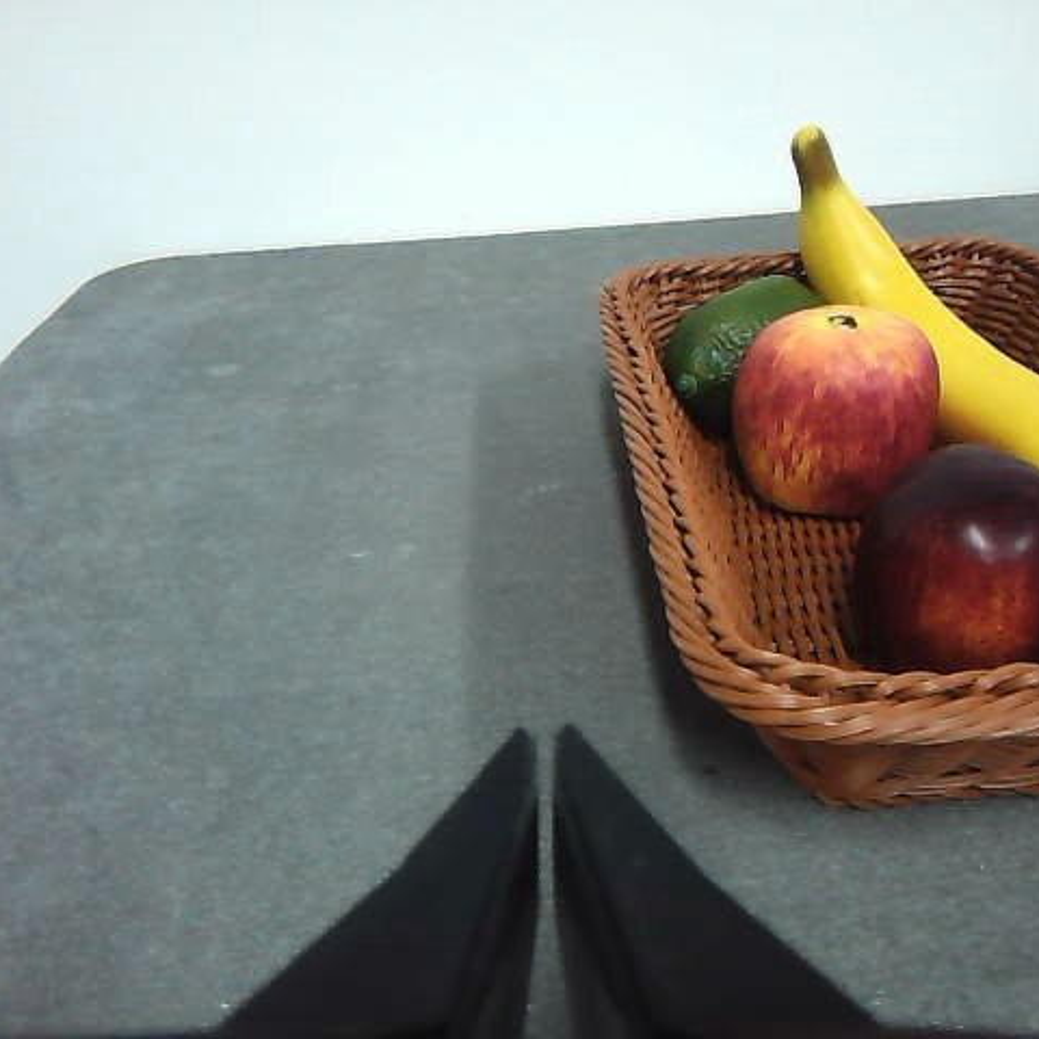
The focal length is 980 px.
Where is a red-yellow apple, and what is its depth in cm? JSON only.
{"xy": [836, 399], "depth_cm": 31.9}
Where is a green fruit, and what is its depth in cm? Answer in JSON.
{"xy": [711, 340], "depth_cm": 38.5}
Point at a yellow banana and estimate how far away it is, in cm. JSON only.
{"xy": [994, 401], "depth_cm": 34.6}
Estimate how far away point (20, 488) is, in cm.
42.6
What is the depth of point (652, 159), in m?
0.673
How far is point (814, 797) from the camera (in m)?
0.260
